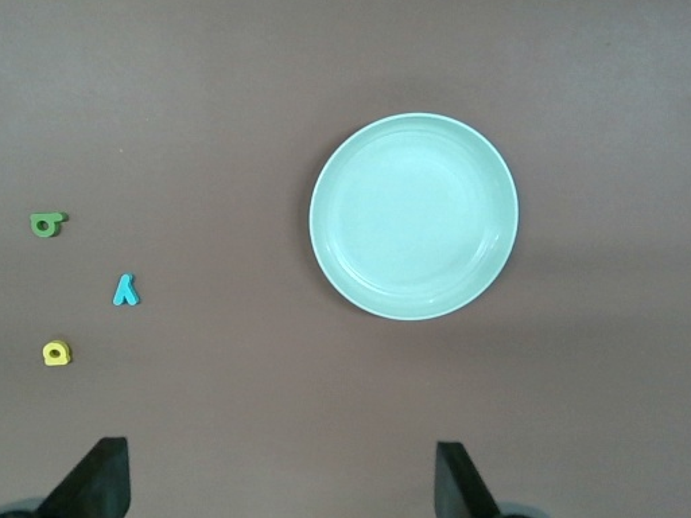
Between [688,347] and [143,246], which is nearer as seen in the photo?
[143,246]

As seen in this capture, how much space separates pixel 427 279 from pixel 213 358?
24.0 centimetres

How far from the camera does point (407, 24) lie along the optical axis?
486mm

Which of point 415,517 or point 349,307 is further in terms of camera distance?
point 415,517

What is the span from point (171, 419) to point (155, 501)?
109 mm

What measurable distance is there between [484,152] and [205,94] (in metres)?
0.269

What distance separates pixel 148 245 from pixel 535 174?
392 mm

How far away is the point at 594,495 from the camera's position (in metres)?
0.606

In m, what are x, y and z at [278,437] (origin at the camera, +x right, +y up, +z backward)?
(-0.075, -0.199, -0.573)

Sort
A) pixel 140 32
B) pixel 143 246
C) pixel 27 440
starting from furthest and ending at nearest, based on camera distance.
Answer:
pixel 27 440
pixel 143 246
pixel 140 32

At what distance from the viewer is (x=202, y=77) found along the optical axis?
48.6 cm

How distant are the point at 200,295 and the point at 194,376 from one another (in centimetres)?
9.1

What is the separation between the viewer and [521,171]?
521 millimetres

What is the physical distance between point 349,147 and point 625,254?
0.305 metres

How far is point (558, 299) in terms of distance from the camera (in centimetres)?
55.1

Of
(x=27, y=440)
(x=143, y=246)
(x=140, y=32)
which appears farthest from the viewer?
(x=27, y=440)

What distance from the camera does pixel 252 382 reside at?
0.557 m

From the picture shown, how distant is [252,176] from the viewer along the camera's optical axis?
50.9 cm

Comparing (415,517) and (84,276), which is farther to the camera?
(415,517)

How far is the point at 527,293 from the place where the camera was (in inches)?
21.59

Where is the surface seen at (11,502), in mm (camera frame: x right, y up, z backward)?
(-387, -283, -578)

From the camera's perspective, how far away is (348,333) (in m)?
0.549

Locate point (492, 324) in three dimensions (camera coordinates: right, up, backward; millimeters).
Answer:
(153, -69, -554)
